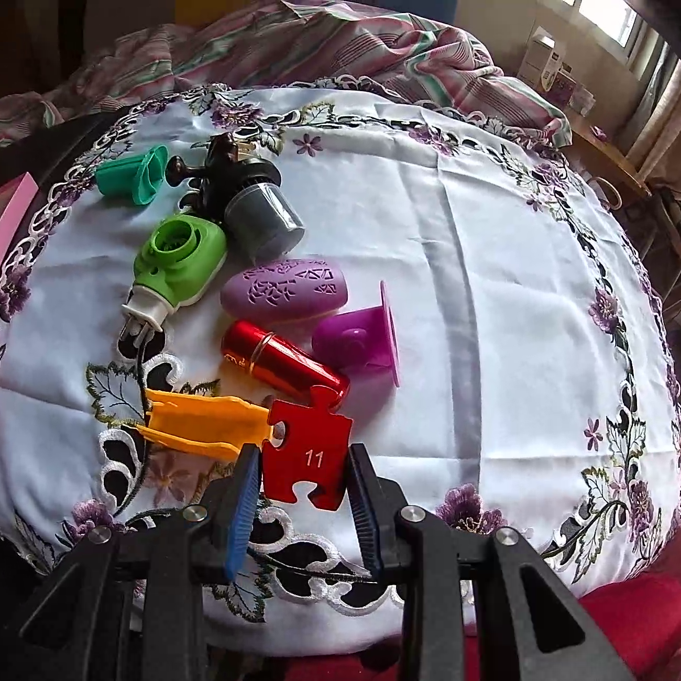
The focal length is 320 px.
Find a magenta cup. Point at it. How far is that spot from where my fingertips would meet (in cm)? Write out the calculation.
Where the fingertips would meet: at (305, 454), depth ~ 12.9 cm
Magenta cup: at (357, 341), depth ~ 16.3 cm
Forward = object depth - fingertip depth = 16.3 - 12.9 = 3.4 cm
Right of the fingertips ~ 2.7 cm
Down from the fingertips ~ -4.9 cm
Straight-line distance = sqrt(forward**2 + right**2 + down**2) = sqrt(3.4**2 + 2.7**2 + (-4.9)**2) = 6.5 cm
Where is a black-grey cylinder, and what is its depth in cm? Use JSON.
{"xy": [261, 218], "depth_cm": 18.1}
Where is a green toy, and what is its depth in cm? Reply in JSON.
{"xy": [179, 259], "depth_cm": 17.0}
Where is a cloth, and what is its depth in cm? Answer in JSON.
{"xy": [535, 412], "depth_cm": 18.0}
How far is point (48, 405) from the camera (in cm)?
16.3
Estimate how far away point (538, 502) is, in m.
0.156
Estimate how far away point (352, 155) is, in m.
0.262
